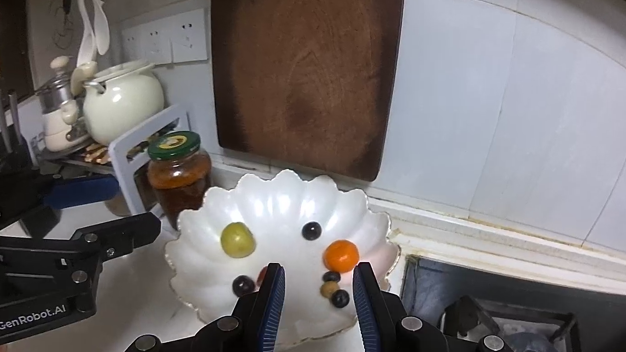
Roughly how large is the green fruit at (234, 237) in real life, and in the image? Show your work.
True size ≈ 4.8 cm
Endpoints: (228, 224), (244, 256)
Apparent size = sqrt((244 - 228)^2 + (256 - 224)^2) = 36 px
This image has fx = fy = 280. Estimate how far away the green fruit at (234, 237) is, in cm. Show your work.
Depth = focal length * true size / apparent size = 280 * 4.8 / 36 = 37.3 cm
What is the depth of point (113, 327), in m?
0.26
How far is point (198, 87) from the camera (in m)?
0.44
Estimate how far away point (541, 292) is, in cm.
31.3
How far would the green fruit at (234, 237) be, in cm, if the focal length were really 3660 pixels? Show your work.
Depth = focal length * true size / apparent size = 3660 * 4.8 / 36 = 488.0 cm
